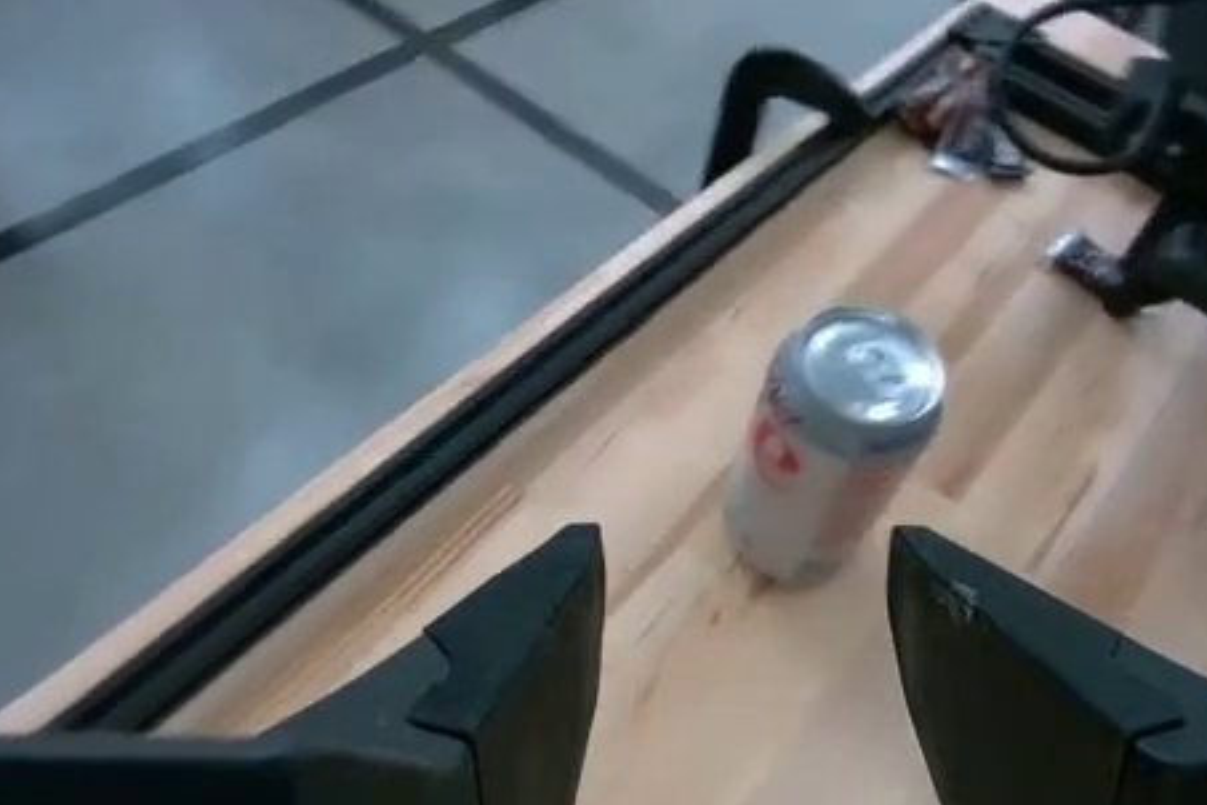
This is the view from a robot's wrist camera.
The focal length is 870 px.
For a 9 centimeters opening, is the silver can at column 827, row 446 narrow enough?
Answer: yes
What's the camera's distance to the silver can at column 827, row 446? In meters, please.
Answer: approximately 0.30 meters
